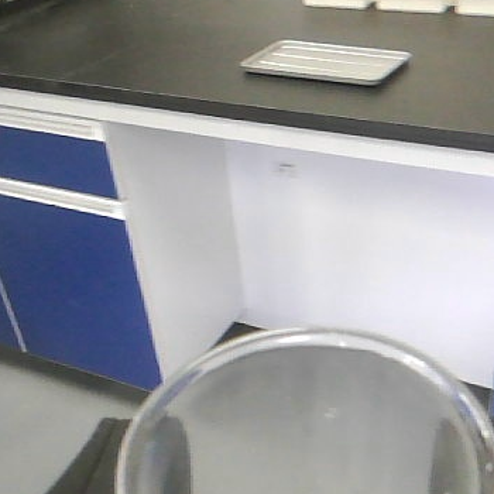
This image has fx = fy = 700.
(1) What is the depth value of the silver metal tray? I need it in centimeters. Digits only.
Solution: 110.3
